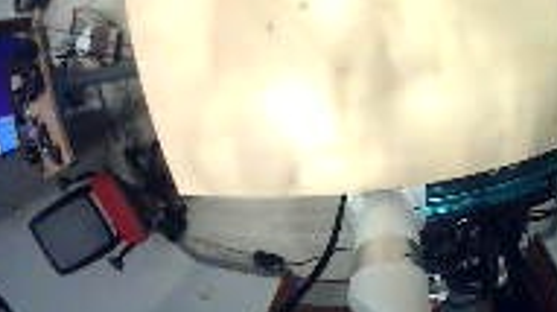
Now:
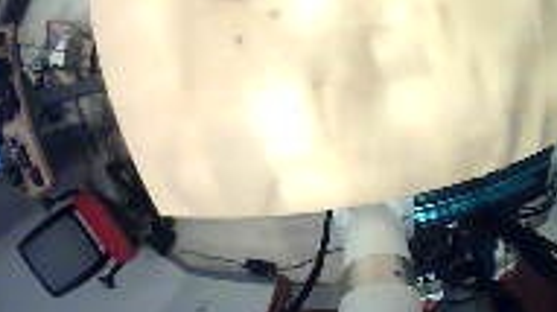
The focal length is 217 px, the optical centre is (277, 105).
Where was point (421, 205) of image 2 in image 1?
[433, 197]
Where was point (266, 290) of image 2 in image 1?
[271, 282]
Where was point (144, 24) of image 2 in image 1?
[178, 11]
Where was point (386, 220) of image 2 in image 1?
[399, 206]
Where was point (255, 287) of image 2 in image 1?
[260, 279]
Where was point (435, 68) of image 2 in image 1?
[453, 63]
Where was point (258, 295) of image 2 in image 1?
[262, 287]
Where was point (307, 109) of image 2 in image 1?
[330, 96]
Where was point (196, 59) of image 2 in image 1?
[227, 45]
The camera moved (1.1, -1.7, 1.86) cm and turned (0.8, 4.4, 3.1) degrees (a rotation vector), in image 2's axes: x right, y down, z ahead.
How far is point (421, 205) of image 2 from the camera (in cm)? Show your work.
Match in image 1: (433, 197)
Lens distortion: too large to triangulate
Estimated depth ≈ 31.6 cm
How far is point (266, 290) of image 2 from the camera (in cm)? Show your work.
Match in image 1: (271, 282)
Lens distortion: too large to triangulate
Estimated depth ≈ 126.1 cm
